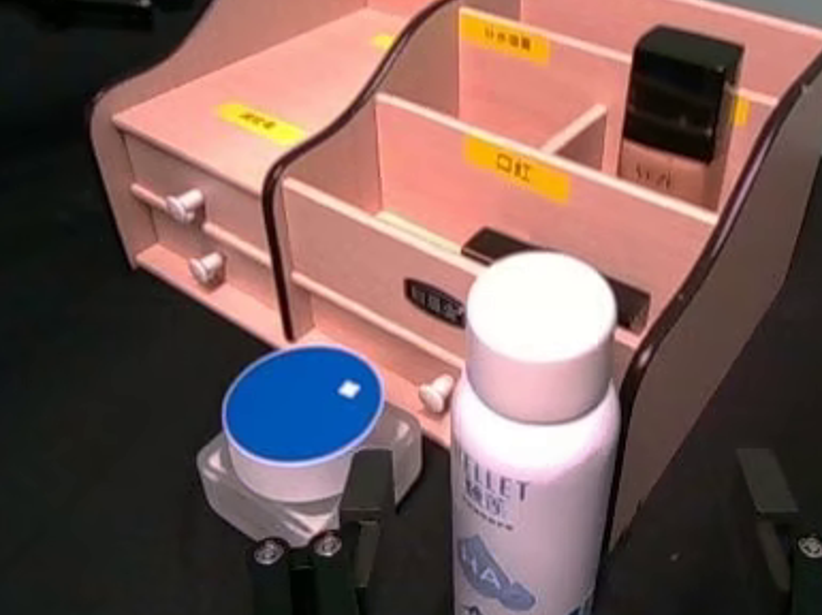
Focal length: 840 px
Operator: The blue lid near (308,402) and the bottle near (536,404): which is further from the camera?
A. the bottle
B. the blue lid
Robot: B
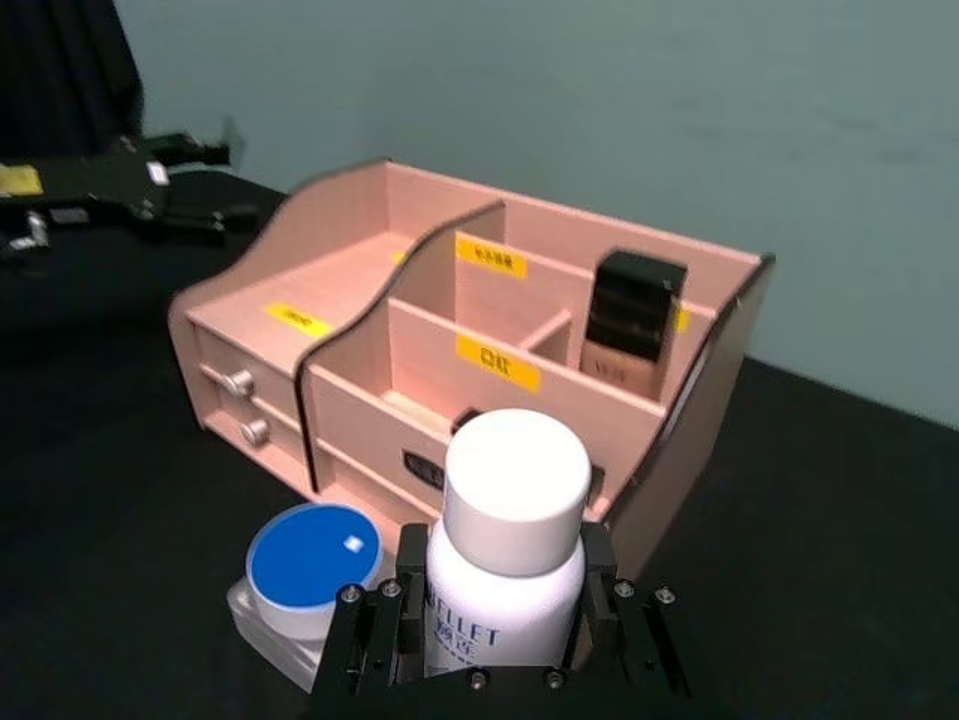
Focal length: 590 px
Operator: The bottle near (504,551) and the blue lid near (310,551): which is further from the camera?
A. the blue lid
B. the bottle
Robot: A
